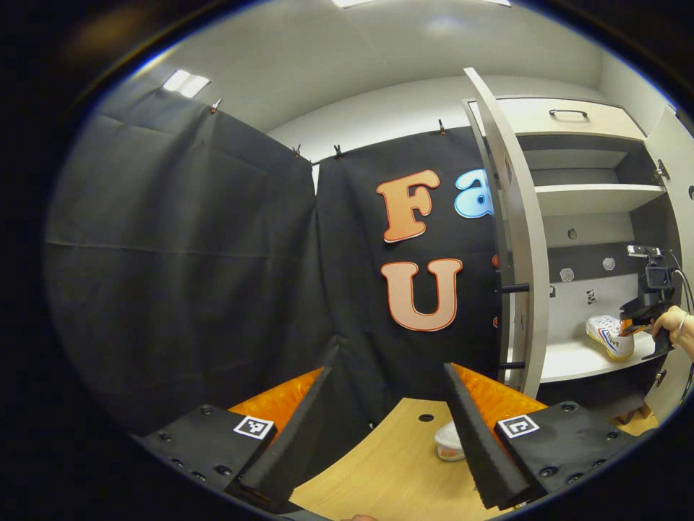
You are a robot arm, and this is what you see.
What's the distance to the black cloth wall at x=199, y=253 from the camera position? Answer in a sentence. The distance between the lens and the black cloth wall at x=199, y=253 is 63.4cm.
For the point at x=380, y=297 and the point at x=268, y=285, whose distance to the camera is larger? Answer in a sentence. From the camera's viewpoint, the farther of the point at x=380, y=297 and the point at x=268, y=285 is the point at x=380, y=297.
From this vantage point, how far off is the point at x=330, y=163? Answer in a sentence. Relative to the camera, the point at x=330, y=163 sits at a depth of 121.6cm.
Give me the range from the camera to the point at x=328, y=313. Tell me briefly. The depth of the point at x=328, y=313 is 111.6cm.
How far does the point at x=573, y=266 lie from the point of view of this shot? Answer in a sentence. The range from the camera to the point at x=573, y=266 is 40.2cm.
Give me the depth of the point at x=226, y=333. Answer in a sentence. The distance from the camera to the point at x=226, y=333 is 65.7cm.
Distance of the point at x=375, y=362 from the lens? Answer in a sentence. Relative to the camera, the point at x=375, y=362 sits at a depth of 103.2cm.
